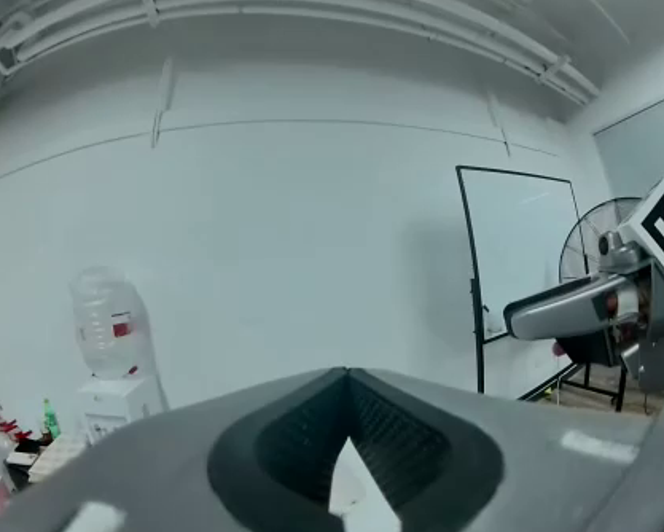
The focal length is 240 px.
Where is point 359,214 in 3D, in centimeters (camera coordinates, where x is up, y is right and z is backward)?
(27.8, 14.5, -125.9)

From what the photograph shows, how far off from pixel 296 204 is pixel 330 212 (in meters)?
0.179

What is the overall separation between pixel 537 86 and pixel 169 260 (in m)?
3.792

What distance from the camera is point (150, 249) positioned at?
3.487 feet

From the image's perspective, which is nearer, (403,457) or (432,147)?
(403,457)

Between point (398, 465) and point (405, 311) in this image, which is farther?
point (405, 311)

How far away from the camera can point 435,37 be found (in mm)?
1082

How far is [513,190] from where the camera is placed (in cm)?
111.5

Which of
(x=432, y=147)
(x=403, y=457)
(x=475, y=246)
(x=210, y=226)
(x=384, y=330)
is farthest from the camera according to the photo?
(x=432, y=147)

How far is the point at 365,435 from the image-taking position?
3.72 inches

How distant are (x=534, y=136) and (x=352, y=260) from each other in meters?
2.139

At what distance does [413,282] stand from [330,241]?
0.517m

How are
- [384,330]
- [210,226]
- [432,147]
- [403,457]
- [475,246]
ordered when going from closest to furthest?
[403,457]
[475,246]
[210,226]
[384,330]
[432,147]

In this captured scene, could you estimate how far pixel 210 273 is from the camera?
3.658 ft

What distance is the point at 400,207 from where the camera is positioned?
1305 millimetres

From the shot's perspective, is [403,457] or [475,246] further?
[475,246]

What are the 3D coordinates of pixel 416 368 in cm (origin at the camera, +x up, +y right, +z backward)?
(-59.1, 47.4, -127.3)

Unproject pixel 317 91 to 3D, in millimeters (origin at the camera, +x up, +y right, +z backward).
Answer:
(1072, -98, -1264)

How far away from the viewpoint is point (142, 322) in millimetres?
1024

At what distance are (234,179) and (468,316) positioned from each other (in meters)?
1.571

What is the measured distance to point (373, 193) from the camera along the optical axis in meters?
1.280

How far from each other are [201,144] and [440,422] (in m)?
1.480

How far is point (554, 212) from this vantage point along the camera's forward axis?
3.900ft
